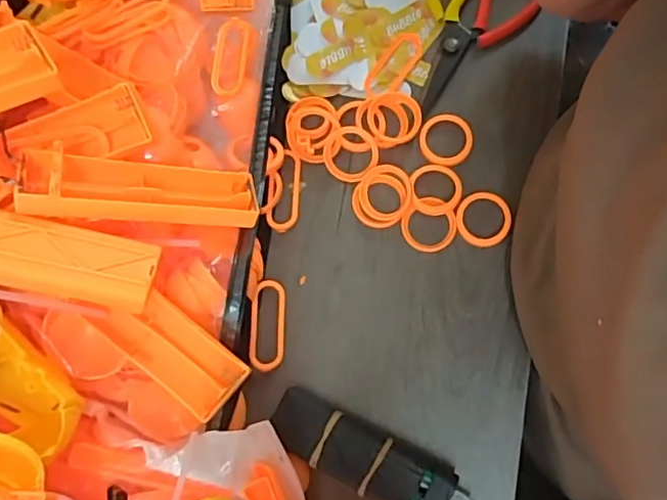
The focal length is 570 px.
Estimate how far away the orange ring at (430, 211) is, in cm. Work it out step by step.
Edges: (429, 197), (429, 253)
Physical span ≈ 3.6 cm
Span in pixels = 253 − 197 = 56 px
Depth = focal length × physical span ÷ span in pixels = 570 × 3.6 ÷ 56 = 36.6 cm
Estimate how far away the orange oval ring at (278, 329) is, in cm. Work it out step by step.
Edges: (269, 279), (265, 373)
Physical span ≈ 5.7 cm
Span in pixels = √((269 − 265)² + (373 − 279)²) = 94 px
Depth = focal length × physical span ÷ span in pixels = 570 × 5.7 ÷ 94 = 34.6 cm
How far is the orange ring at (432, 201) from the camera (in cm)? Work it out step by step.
Edges: (436, 164), (436, 216)
Physical span ≈ 3.3 cm
Span in pixels = 216 − 164 = 52 px
Depth = focal length × physical span ÷ span in pixels = 570 × 3.3 ÷ 52 = 36.2 cm
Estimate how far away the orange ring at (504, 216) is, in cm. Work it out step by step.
Edges: (455, 218), (512, 218)
Physical span ≈ 3.6 cm
Span in pixels = 512 − 455 = 57 px
Depth = focal length × physical span ÷ span in pixels = 570 × 3.6 ÷ 57 = 36.0 cm
